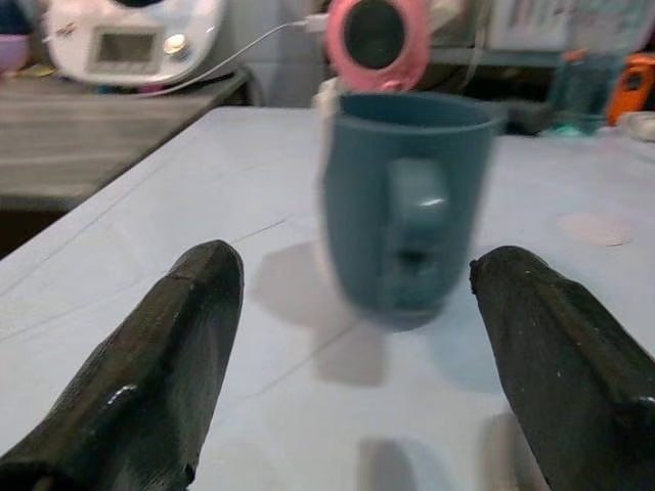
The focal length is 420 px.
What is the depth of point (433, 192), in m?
0.145
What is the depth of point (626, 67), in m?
0.483
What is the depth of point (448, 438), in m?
0.142
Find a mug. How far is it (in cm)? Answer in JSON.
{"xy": [404, 205], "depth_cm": 14.7}
